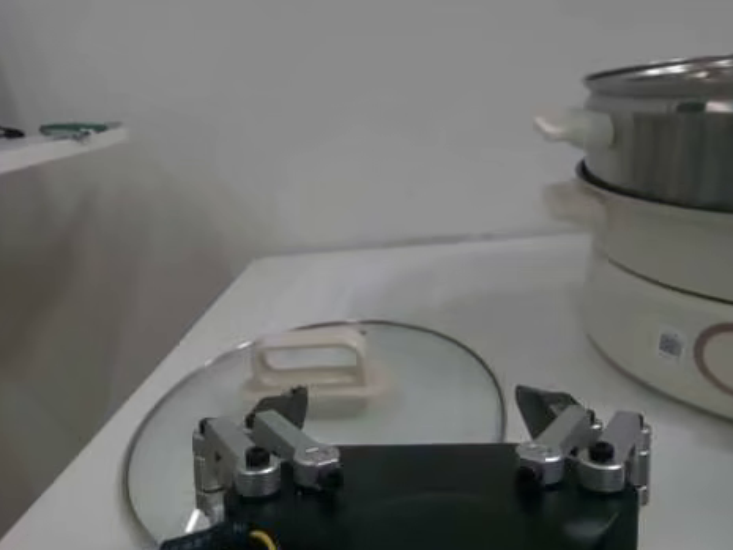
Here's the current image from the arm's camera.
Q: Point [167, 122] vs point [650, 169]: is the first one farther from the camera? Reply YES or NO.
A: YES
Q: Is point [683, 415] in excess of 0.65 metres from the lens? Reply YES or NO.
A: NO
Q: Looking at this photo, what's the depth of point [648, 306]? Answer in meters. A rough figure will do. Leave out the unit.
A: 0.35
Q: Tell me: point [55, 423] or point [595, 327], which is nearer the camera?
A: point [595, 327]
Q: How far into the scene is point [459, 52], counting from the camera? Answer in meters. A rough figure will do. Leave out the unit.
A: 0.64
